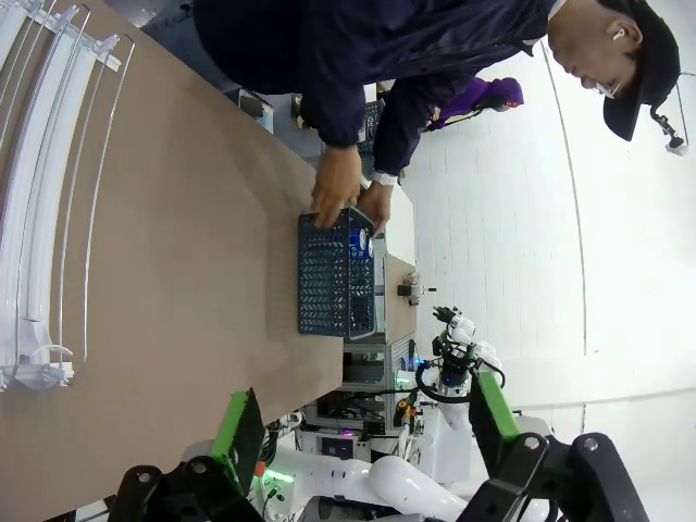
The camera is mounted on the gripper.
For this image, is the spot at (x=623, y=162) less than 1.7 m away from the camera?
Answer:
Nope.
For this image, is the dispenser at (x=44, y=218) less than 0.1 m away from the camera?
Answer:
Nope.
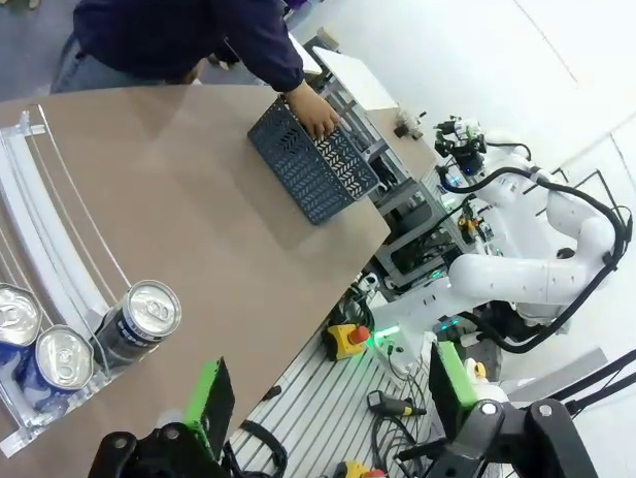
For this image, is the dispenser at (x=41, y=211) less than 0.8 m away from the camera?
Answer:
Yep.
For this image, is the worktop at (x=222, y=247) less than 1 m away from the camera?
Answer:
Yep.
